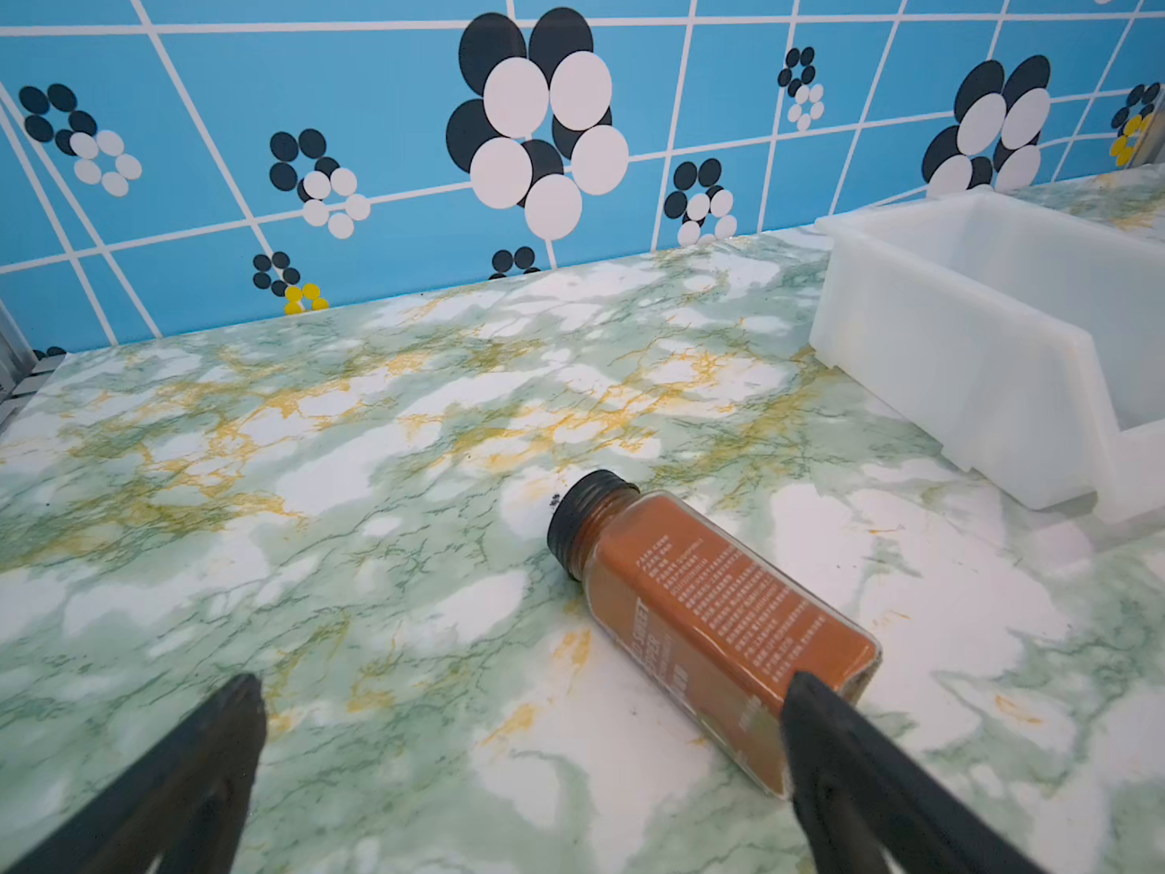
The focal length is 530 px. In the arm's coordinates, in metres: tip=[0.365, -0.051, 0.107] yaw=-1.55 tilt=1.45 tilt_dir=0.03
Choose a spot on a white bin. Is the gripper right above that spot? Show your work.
White bin: at (1045, 336)
Going straight down, the gripper lands: below the image
Offset right in the image ≈ 0.212 m
Offset up in the image ≈ 0.133 m
Image right, in the arm's axes = (cos(yaw), sin(yaw)) = (cos(-1.55), sin(-1.55)) = (0.021, -1.000)
Image up, in the arm's axes = (-sin(yaw), cos(yaw)) = (1.000, 0.021)
Move = offset right × image right + offset up × image up = 0.212 × (0.021, -1.000) + 0.133 × (1.000, 0.021) = (0.137, -0.209) m
Target = tip + move = (0.365, -0.051) + (0.137, -0.209) = (0.502, -0.260) m
Length of the move = √(0.137² + (-0.209)²) = 0.250 m
Lined up (within 0.02 m)? 0.250 ≥ 0.02, so no
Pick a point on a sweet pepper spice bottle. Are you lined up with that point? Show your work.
Sweet pepper spice bottle: at (719, 624)
Going straight down, the gripper lands: below the image
Offset right in the image ≈ 0.060 m
Offset up in the image ≈ 0.047 m
Image right, in the arm's axes = (cos(yaw), sin(yaw)) = (cos(-1.55), sin(-1.55)) = (0.021, -1.000)
Image up, in the arm's axes = (-sin(yaw), cos(yaw)) = (1.000, 0.021)
Move = offset right × image right + offset up × image up = 0.060 × (0.021, -1.000) + 0.047 × (1.000, 0.021) = (0.048, -0.059) m
Target = tip + move = (0.365, -0.051) + (0.048, -0.059) = (0.413, -0.110) m
Length of the move = √(0.048² + (-0.059)²) = 0.076 m
Lined up (within 0.02 m)? 0.076 ≥ 0.02, so no
